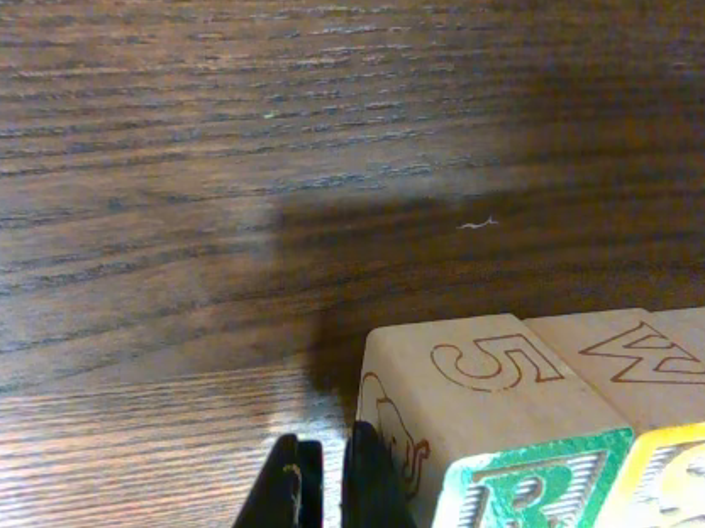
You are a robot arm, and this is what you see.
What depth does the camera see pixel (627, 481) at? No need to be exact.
9 cm
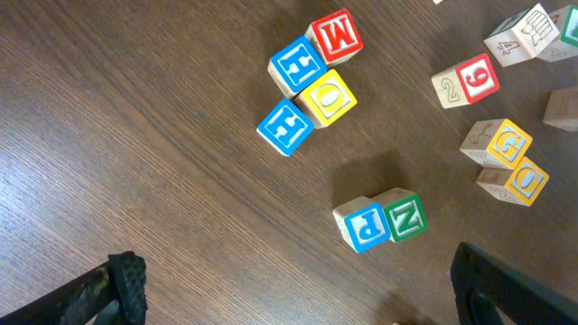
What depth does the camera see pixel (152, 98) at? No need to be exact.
22 cm
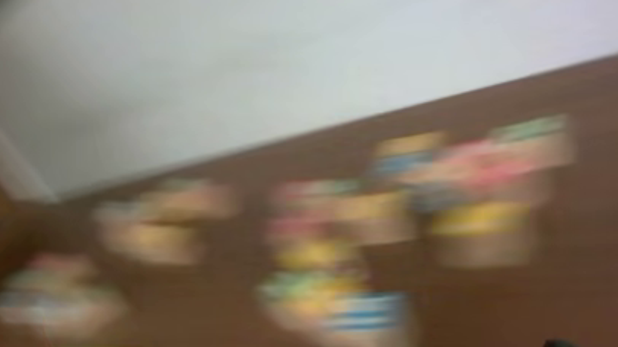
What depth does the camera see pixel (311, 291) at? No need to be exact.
36 cm
